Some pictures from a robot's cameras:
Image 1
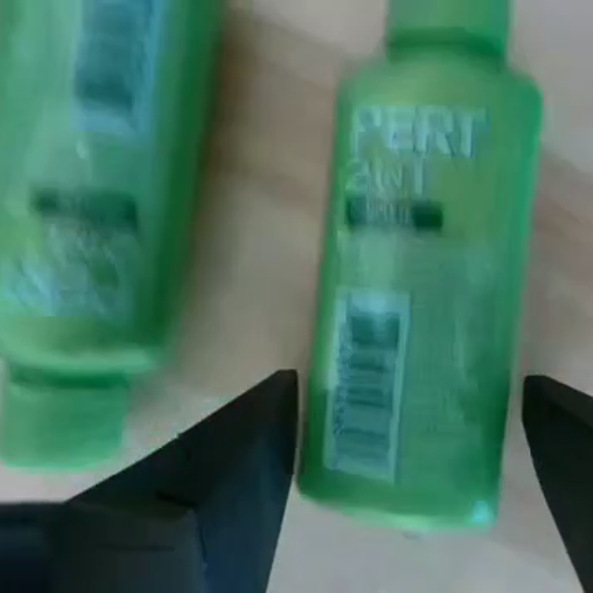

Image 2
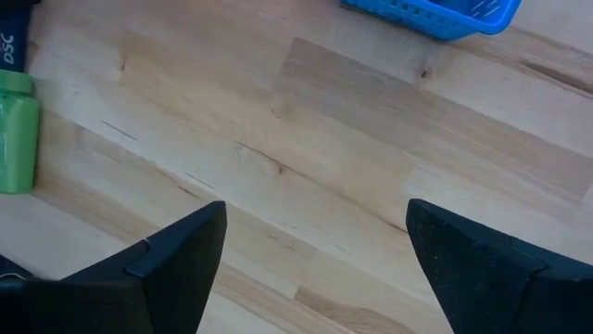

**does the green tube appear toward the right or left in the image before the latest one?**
Right.

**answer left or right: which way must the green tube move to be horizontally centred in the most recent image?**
Right.

